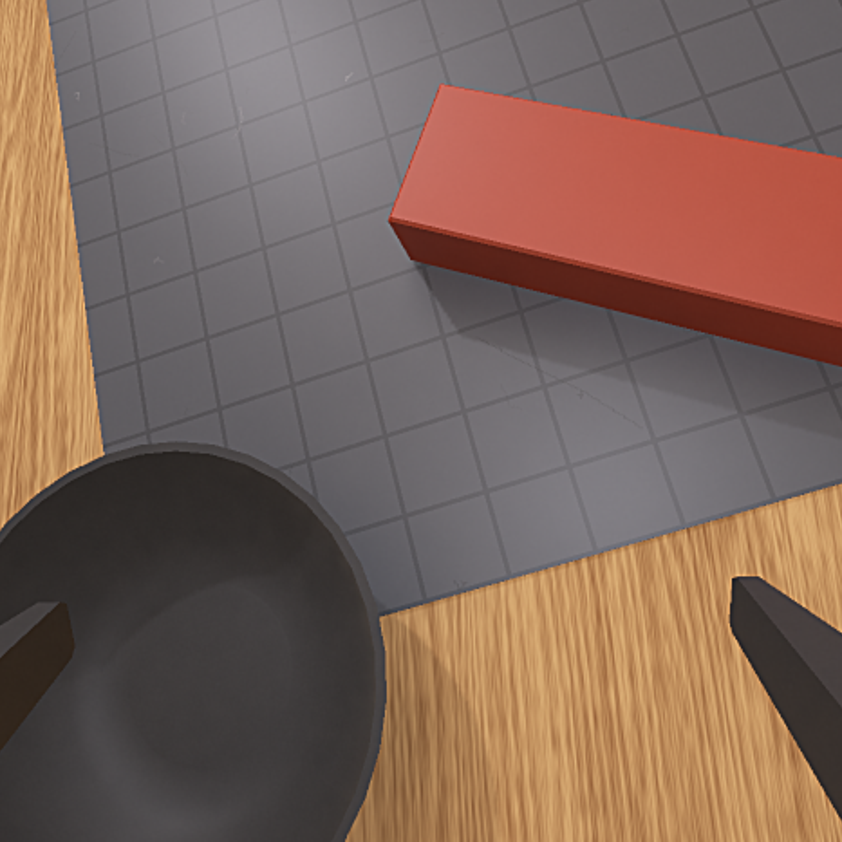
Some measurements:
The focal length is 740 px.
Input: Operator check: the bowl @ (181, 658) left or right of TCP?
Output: Left
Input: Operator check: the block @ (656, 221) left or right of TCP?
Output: Right
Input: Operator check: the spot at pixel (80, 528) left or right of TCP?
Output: Left
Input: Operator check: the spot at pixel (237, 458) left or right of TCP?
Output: Left
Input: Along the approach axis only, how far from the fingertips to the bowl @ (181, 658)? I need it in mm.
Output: 118 mm
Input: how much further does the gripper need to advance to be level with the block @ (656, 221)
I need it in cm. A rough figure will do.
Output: 13 cm
